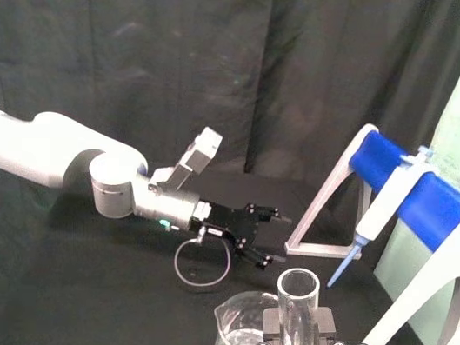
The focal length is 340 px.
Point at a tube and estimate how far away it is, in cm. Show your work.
Location: (298, 282)
Edges: (280, 328), (316, 328)
Apparent span = 316 - 280 = 36 px
Real span: about 1.7 cm
Distance from the camera = focal length * real span / apparent span = 340 * 1.7 / 36 = 16.1 cm
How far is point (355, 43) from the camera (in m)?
0.835
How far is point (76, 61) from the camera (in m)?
0.762
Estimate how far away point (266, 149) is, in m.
0.954
